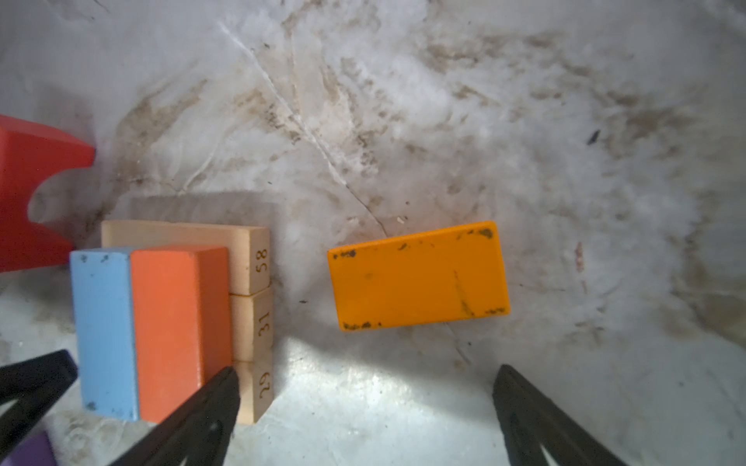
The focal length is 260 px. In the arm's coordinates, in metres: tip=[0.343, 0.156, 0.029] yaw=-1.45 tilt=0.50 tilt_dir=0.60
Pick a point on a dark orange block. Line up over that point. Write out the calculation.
Dark orange block: at (180, 275)
Where the gripper would land: (372, 361)
Error right in the picture: about -0.061 m
Error up in the picture: about 0.036 m
Picture right, in the arm's axes = (cos(yaw), sin(yaw)) = (cos(-1.45), sin(-1.45)) = (0.121, -0.993)
Picture up, in the arm's axes = (-sin(yaw), cos(yaw)) = (0.993, 0.121)
Move = error right * picture right + error up * picture up = -0.061 * (0.121, -0.993) + 0.036 * (0.993, 0.121) = (0.028, 0.065) m
New position = tip + move = (0.343, 0.156) + (0.028, 0.065) = (0.371, 0.221) m
Distance to move = sqrt(0.028^2 + 0.065^2) = 0.071 m
Already lined up (within 0.02 m)? 0.071 >= 0.02, so no
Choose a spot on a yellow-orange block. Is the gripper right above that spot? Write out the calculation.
Yellow-orange block: at (428, 277)
Where the gripper would land: (372, 361)
Error right in the picture: about 0.021 m
Error up in the picture: about 0.036 m
Picture right, in the arm's axes = (cos(yaw), sin(yaw)) = (cos(-1.45), sin(-1.45)) = (0.121, -0.993)
Picture up, in the arm's axes = (-sin(yaw), cos(yaw)) = (0.993, 0.121)
Move = error right * picture right + error up * picture up = 0.021 * (0.121, -0.993) + 0.036 * (0.993, 0.121) = (0.038, -0.016) m
New position = tip + move = (0.343, 0.156) + (0.038, -0.016) = (0.381, 0.140) m
Distance to move = sqrt(0.038^2 + (-0.016)^2) = 0.041 m
Lined up (within 0.02 m)? 0.041 >= 0.02, so no
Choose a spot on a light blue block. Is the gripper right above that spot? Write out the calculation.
Light blue block: at (99, 267)
Where the gripper would land: (372, 361)
Error right in the picture: about -0.097 m
Error up in the picture: about 0.038 m
Picture right, in the arm's axes = (cos(yaw), sin(yaw)) = (cos(-1.45), sin(-1.45)) = (0.121, -0.993)
Picture up, in the arm's axes = (-sin(yaw), cos(yaw)) = (0.993, 0.121)
Move = error right * picture right + error up * picture up = -0.097 * (0.121, -0.993) + 0.038 * (0.993, 0.121) = (0.026, 0.101) m
New position = tip + move = (0.343, 0.156) + (0.026, 0.101) = (0.369, 0.257) m
Distance to move = sqrt(0.026^2 + 0.101^2) = 0.104 m
Lined up (within 0.02 m)? 0.104 >= 0.02, so no
